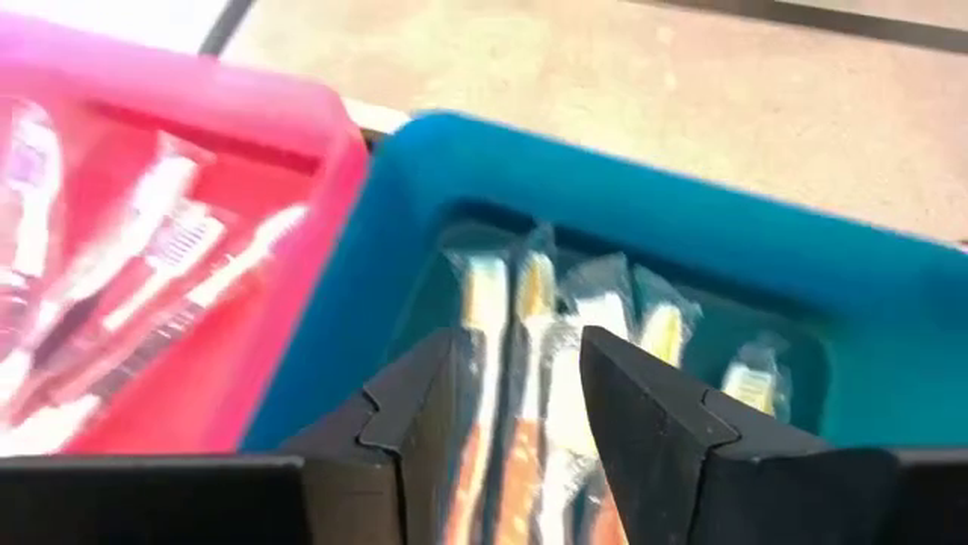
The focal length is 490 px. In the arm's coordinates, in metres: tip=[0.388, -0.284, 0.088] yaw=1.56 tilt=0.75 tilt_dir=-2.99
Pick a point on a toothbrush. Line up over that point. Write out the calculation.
Toothbrush: at (486, 277)
Spot straight below the gripper: (540, 391)
Offset right in the image ≈ -0.019 m
Offset up in the image ≈ 0.045 m
Image right, in the arm's axes = (cos(yaw), sin(yaw)) = (cos(1.56), sin(1.56)) = (0.011, 1.000)
Image up, in the arm's axes = (-sin(yaw), cos(yaw)) = (-1.000, 0.011)
Move = offset right × image right + offset up × image up = -0.019 × (0.011, 1.000) + 0.045 × (-1.000, 0.011) = (-0.045, -0.019) m
Target = tip + move = (0.388, -0.284) + (-0.045, -0.019) = (0.343, -0.303) m
Length of the move = √((-0.045)² + (-0.019)²) = 0.049 m
Lined up already (within 0.02 m)? 0.049 ≥ 0.02, so no
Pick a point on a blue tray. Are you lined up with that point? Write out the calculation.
Blue tray: at (855, 288)
Spot straight below the gripper: (540, 391)
Offset right in the image ≈ 0.102 m
Offset up in the image ≈ 0.029 m
Image right, in the arm's axes = (cos(yaw), sin(yaw)) = (cos(1.56), sin(1.56)) = (0.011, 1.000)
Image up, in the arm's axes = (-sin(yaw), cos(yaw)) = (-1.000, 0.011)
Move = offset right × image right + offset up × image up = 0.102 × (0.011, 1.000) + 0.029 × (-1.000, 0.011) = (-0.028, 0.102) m
Target = tip + move = (0.388, -0.284) + (-0.028, 0.102) = (0.360, -0.182) m
Length of the move = √((-0.028)² + 0.102²) = 0.106 m
Lined up (within 0.02 m)? 0.106 ≥ 0.02, so no
